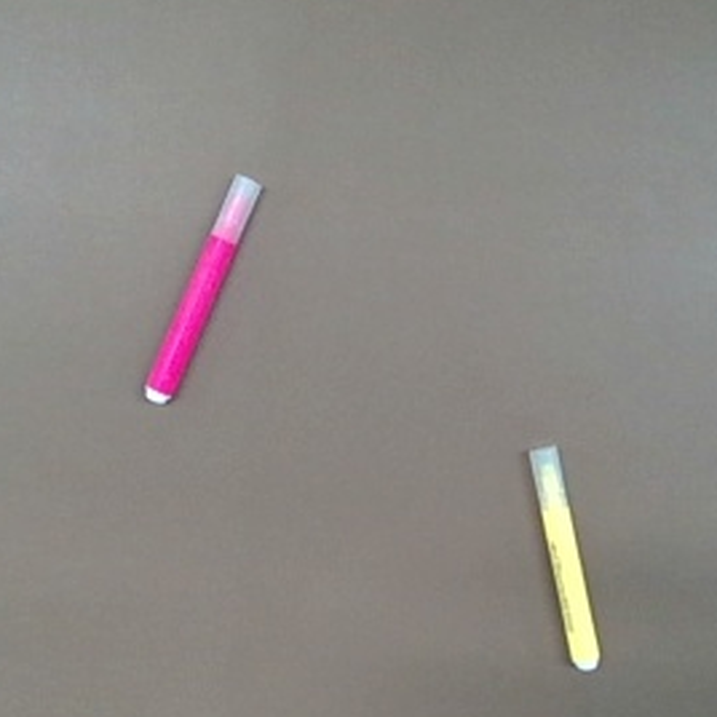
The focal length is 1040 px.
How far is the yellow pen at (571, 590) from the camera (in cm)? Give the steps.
Real span ≈ 13.3 cm
Edges: (542, 447), (588, 670)
Span in pixels = √((588 − 542)² + (670 − 447)²) = 228 px
Depth = focal length × real span / span in pixels = 1040 × 13.3 / 228 = 60.7 cm
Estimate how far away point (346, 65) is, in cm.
56.1
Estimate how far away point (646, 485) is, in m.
0.59
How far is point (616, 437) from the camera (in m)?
0.58
